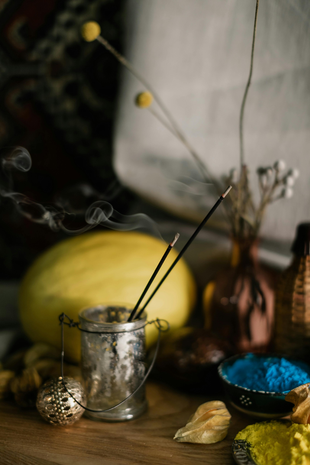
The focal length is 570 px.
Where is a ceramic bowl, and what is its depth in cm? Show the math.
Location: (253, 396)
Endpoints: (218, 368), (285, 415)
Span in the image = √((285 - 218)² + (415 - 368)²) = 82 px
Real span ≈ 7.0 cm
Depth = focal length × real span / span in the image = 570 × 7.0 / 82 = 48.7 cm
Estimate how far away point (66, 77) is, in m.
0.757
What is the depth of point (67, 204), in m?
0.737
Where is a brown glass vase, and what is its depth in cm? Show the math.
Location: (242, 301)
Endpoints: (241, 352), (242, 240)
Span in the image = √((242 - 241)² + (352 - 240)²) = 112 px
Real span ≈ 11.8 cm
Depth = focal length × real span / span in the image = 570 × 11.8 / 112 = 60.1 cm
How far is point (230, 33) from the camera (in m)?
0.633
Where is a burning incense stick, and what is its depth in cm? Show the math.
Location: (185, 248)
Endpoints: (135, 317), (230, 185)
Span in the image = √((230 - 135)² + (317 - 185)²) = 163 px
Real span ≈ 13.3 cm
Depth = focal length × real span / span in the image = 570 × 13.3 / 163 = 46.5 cm
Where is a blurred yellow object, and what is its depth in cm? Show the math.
Location: (101, 284)
Endpoints: (19, 299), (189, 270)
Span in the image = √((189 - 19)² + (299 - 270)²) = 172 px
Real span ≈ 18.2 cm
Depth = focal length × real span / span in the image = 570 × 18.2 / 172 = 60.3 cm
